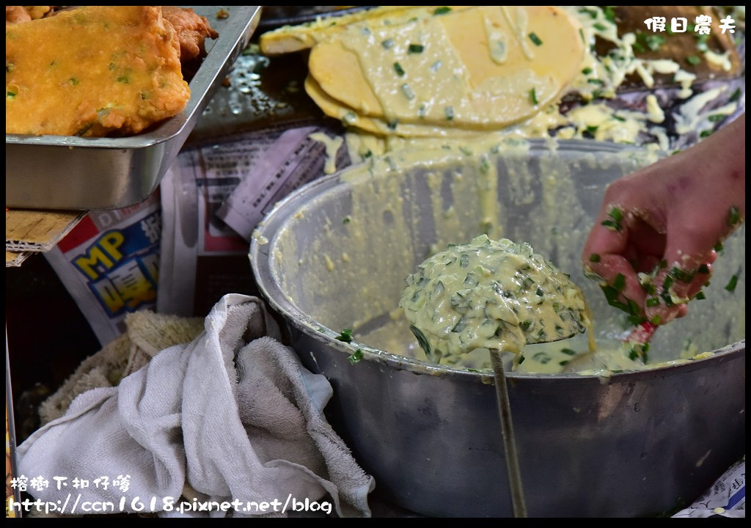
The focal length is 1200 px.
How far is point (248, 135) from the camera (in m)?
1.15
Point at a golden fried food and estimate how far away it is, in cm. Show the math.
Location: (92, 72)
Edges: (5, 83), (180, 61)
Apparent size = sqrt((180 - 5)^2 + (83 - 61)^2) = 176 px
Actual size ≈ 12.6 cm
Distance = focal length * actual size / apparent size = 1200 * 12.6 / 176 = 85.9 cm
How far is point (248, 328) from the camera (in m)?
1.00
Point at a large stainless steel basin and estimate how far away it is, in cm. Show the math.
Location: (458, 408)
Edges: (266, 220), (731, 460)
Apparent size = sqrt((731 - 266)^2 + (460 - 220)^2) = 523 px
Actual size ≈ 40.6 cm
Distance = focal length * actual size / apparent size = 1200 * 40.6 / 523 = 93.2 cm
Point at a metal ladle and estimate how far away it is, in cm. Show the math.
Location: (507, 303)
Edges: (471, 242), (526, 515)
Apparent size = sqrt((526 - 471)^2 + (515 - 242)^2) = 278 px
Actual size ≈ 20.8 cm
Distance = focal length * actual size / apparent size = 1200 * 20.8 / 278 = 89.8 cm
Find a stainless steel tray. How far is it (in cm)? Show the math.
Location: (120, 156)
Edges: (7, 206), (259, 17)
Apparent size = sqrt((259 - 7)^2 + (206 - 17)^2) = 315 px
Actual size ≈ 21.8 cm
Distance = focal length * actual size / apparent size = 1200 * 21.8 / 315 = 83.0 cm
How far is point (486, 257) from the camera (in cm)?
91.4
